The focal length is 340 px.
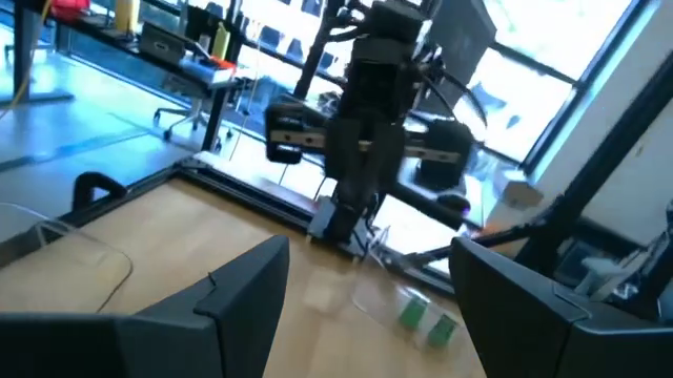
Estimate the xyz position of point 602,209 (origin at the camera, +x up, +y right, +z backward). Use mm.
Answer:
(-153, 2303, -2951)

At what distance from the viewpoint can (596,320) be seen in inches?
2.25

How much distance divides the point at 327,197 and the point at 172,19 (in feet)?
10.31

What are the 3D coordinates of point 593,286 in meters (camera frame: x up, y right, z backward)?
(-0.458, 1.236, -1.635)

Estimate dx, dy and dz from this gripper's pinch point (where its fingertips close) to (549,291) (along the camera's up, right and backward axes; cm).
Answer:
(-0.1, 3.2, 4.1)

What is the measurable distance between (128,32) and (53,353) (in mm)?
2414

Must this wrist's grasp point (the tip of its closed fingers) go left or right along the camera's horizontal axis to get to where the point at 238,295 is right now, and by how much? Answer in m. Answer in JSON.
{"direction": "left", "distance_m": 0.030}

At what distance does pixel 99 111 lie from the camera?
2699 mm

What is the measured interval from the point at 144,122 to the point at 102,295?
2864 mm

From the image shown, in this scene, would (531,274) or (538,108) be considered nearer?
(531,274)

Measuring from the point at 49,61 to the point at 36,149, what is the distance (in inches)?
68.64

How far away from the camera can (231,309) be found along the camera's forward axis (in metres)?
0.06

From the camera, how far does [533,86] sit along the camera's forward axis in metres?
3.13

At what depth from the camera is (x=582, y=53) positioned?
9.716 ft

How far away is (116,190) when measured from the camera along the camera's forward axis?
0.56 metres

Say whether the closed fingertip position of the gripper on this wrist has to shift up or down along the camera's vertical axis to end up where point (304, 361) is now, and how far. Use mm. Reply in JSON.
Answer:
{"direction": "down", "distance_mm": 206}

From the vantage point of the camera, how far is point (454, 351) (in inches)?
23.05

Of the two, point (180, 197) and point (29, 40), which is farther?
point (29, 40)

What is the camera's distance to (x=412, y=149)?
32.1cm

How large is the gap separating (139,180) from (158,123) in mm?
2634

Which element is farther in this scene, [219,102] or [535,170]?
[535,170]

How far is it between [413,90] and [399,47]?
0.04 m

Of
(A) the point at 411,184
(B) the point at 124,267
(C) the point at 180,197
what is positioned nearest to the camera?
(B) the point at 124,267

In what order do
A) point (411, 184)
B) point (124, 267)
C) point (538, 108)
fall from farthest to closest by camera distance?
point (538, 108) → point (411, 184) → point (124, 267)

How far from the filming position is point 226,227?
2.082 feet

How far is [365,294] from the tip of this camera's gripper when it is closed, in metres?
0.54

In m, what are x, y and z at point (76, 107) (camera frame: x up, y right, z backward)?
(0.660, -2.056, -2.622)
